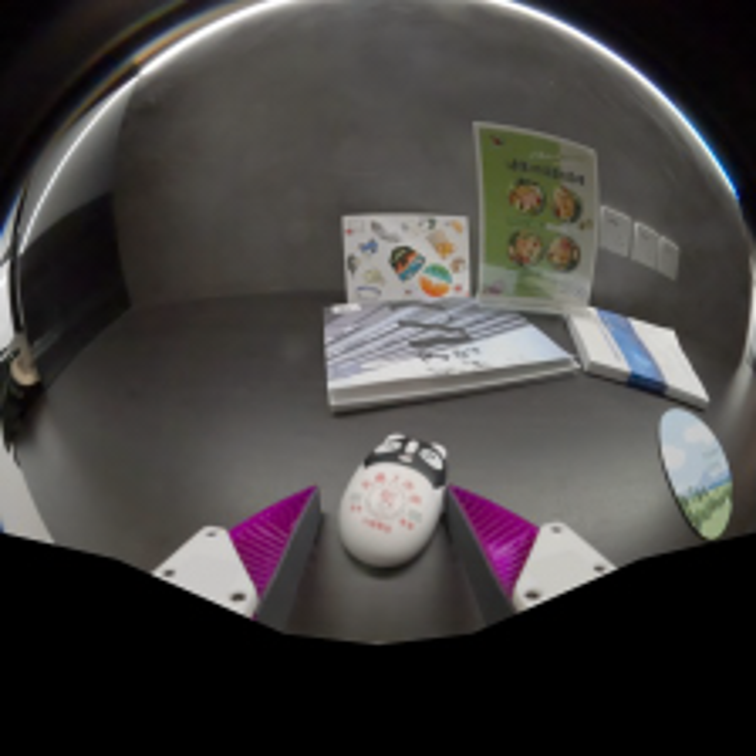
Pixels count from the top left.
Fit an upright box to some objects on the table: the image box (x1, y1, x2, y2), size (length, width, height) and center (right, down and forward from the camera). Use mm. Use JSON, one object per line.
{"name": "white panda computer mouse", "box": [338, 432, 449, 567], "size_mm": [95, 59, 36], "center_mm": [12, 80, 181]}

